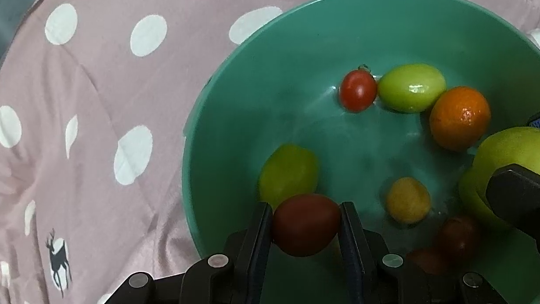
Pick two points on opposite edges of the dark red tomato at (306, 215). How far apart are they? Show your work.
Physical size ≈ 2.7 cm
Edge pixels: (306, 193), (306, 256)
Size in pixels = 256 - 193 = 63 px
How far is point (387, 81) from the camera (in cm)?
17.7
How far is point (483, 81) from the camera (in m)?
0.156
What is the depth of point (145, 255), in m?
0.161
